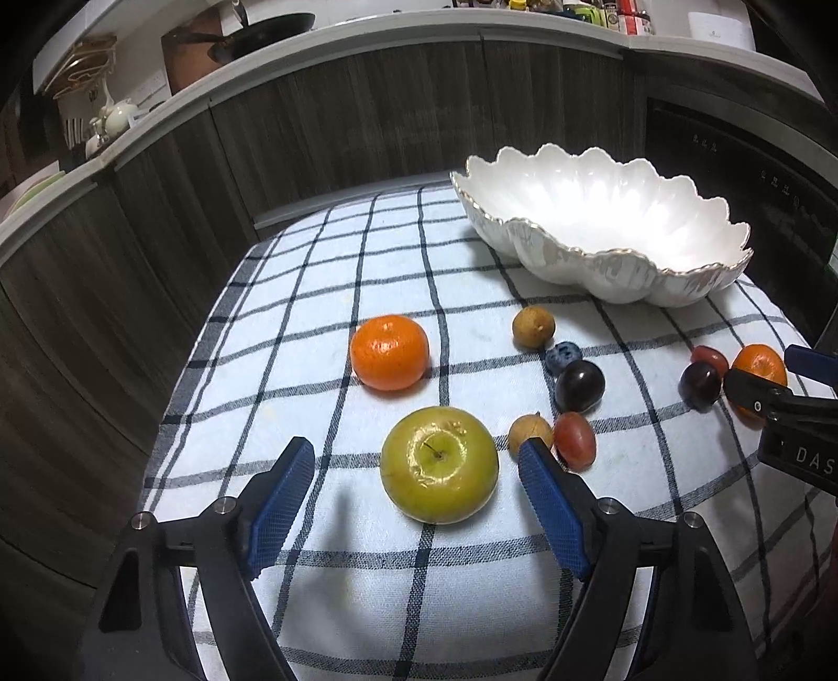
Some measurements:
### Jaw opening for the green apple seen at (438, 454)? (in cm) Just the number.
4.4

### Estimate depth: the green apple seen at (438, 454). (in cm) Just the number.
11.0

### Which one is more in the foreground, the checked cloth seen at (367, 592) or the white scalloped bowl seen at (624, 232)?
checked cloth

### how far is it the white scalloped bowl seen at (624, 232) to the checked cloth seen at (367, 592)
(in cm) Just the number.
36.3

